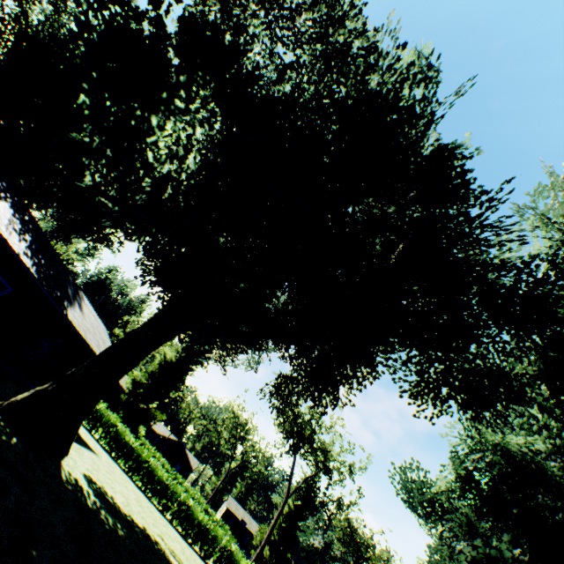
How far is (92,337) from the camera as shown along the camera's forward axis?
1880 centimetres

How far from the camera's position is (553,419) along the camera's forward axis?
16.4 m

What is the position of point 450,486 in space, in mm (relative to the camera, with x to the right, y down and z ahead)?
(13325, 16108, 22266)

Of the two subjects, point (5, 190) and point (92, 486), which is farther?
point (5, 190)

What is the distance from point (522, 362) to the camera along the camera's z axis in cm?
1258

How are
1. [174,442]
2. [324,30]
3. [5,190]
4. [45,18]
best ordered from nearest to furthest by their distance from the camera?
[5,190] < [324,30] < [45,18] < [174,442]

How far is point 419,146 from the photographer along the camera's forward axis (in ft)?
49.3

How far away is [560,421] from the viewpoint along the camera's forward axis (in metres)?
15.2

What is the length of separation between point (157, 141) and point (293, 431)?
40.3 m

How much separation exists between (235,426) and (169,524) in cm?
4870

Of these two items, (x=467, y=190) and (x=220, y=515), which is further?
(x=220, y=515)

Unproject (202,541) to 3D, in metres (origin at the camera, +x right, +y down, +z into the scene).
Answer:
(-5.96, 19.38, 21.06)

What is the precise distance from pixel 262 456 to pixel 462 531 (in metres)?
54.3

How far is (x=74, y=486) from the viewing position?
33.3 ft

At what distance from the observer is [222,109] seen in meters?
10.4

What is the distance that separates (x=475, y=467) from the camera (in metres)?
21.8

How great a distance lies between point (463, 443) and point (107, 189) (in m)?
27.2

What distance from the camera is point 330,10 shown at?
1499 centimetres

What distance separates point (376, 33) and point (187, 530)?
1364 inches

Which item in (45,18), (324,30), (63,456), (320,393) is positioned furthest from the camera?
(45,18)

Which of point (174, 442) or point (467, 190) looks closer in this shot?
point (467, 190)

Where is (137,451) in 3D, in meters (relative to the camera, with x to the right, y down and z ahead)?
(-11.82, 13.92, 23.14)

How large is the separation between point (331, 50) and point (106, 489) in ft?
81.1
